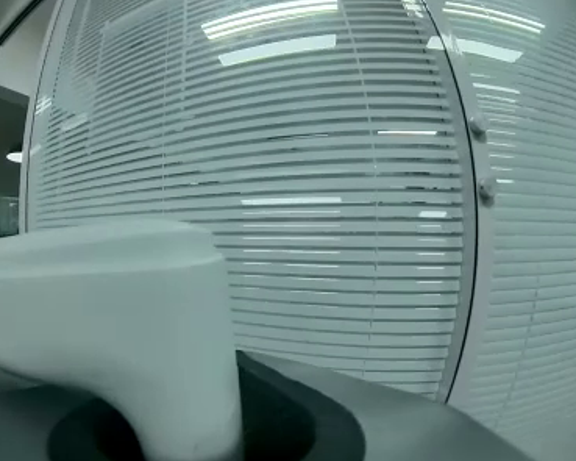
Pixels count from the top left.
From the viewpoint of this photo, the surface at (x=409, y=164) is 0.399 meters away.
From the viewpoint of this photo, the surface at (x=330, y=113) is 0.411 meters away.
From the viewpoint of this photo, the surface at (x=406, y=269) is 0.400 meters away.
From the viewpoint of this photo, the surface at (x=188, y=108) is 0.436 meters away.
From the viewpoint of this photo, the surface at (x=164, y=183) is 0.438 meters away.
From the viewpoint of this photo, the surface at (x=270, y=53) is 0.418 meters away.
